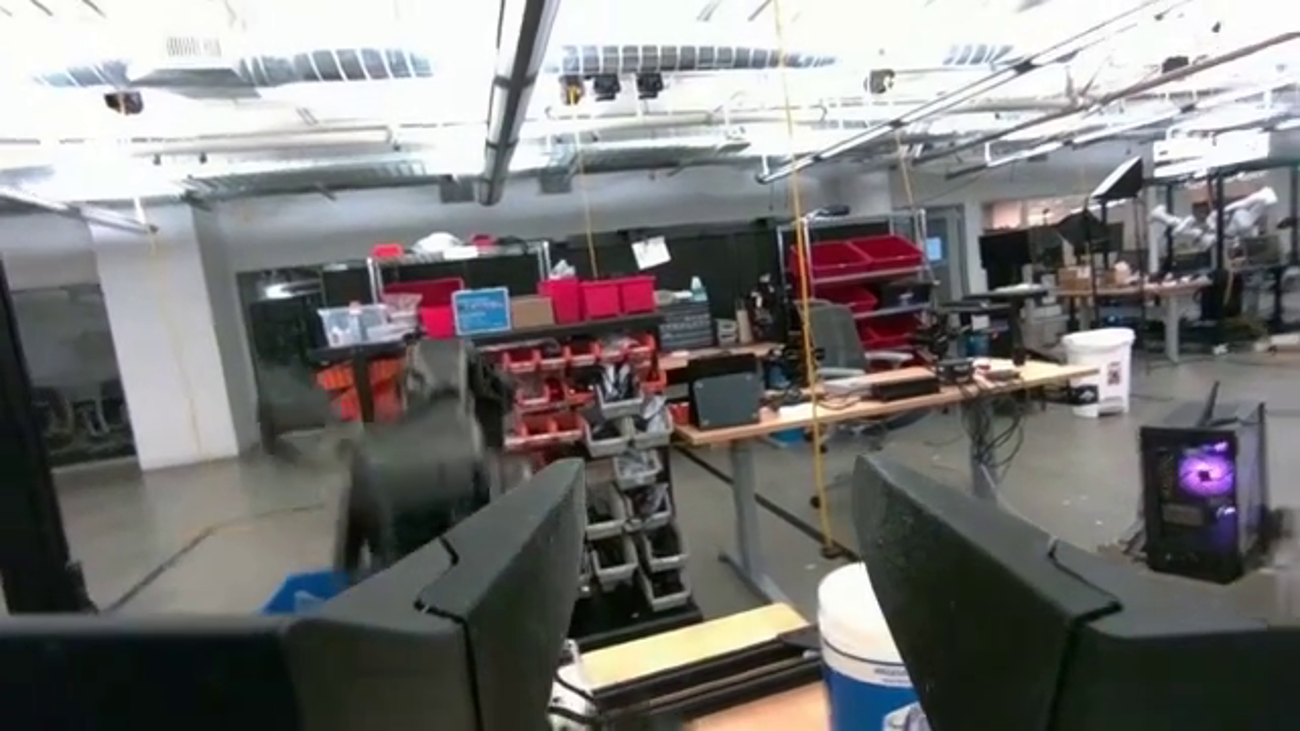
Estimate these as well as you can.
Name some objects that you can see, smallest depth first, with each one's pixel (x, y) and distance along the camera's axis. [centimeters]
1. white plastic bucket: [868, 683]; 47.9 cm
2. wooden desk: [640, 658]; 82.0 cm
3. black computer tower: [1203, 470]; 199.8 cm
4. cardboard box: [527, 311]; 222.8 cm
5. red storage bin: [563, 293]; 224.5 cm
6. red storage bin: [600, 299]; 227.3 cm
7. red storage bin: [636, 293]; 231.9 cm
8. gray storage bin: [659, 600]; 232.1 cm
9. wooden desk: [748, 563]; 268.5 cm
10. red storage bin: [858, 299]; 499.2 cm
11. red storage bin: [827, 258]; 500.9 cm
12. red storage bin: [882, 252]; 508.1 cm

